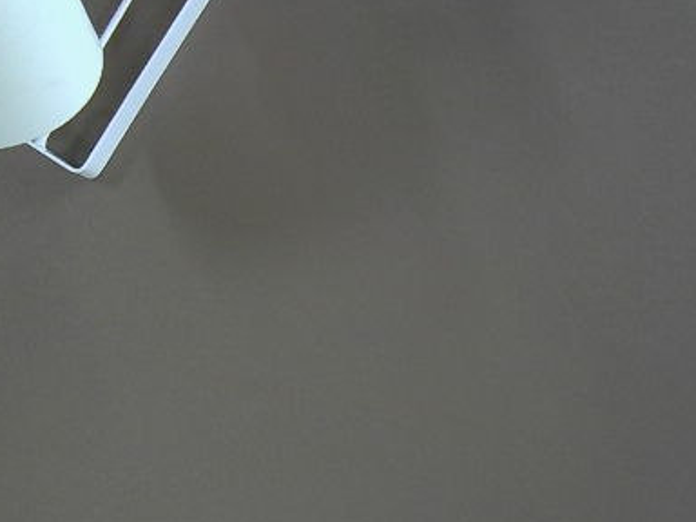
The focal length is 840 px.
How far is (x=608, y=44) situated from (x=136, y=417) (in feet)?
0.859

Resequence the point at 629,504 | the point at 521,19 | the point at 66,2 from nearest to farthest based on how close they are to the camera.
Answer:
the point at 66,2, the point at 629,504, the point at 521,19

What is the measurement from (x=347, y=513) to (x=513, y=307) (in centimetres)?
11.3

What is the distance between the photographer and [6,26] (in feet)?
0.878

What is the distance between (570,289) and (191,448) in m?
0.178

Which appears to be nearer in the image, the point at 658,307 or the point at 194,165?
the point at 658,307

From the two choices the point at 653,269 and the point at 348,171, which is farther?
the point at 348,171

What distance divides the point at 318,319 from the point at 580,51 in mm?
162

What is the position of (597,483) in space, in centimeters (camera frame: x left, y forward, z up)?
(-10.3, 34.2, -9.2)

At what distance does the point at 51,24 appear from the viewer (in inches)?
11.01

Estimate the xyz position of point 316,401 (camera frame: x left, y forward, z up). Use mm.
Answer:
(14, 364, -61)

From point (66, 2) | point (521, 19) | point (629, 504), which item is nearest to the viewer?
point (66, 2)

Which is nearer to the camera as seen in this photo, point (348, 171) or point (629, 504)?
point (629, 504)

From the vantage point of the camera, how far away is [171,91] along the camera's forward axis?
389 millimetres

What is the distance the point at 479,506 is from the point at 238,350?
123 millimetres

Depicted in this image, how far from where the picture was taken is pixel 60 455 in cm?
38.0

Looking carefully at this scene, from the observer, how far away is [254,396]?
1.210 feet

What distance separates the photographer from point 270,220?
376 mm

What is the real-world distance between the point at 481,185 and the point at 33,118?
0.179 meters

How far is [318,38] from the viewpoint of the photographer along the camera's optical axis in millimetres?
381

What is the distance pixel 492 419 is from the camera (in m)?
0.352

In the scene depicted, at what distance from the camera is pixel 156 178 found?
386 mm

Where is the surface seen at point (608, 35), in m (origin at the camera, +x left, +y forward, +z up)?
(-0.111, 0.360, 0.097)
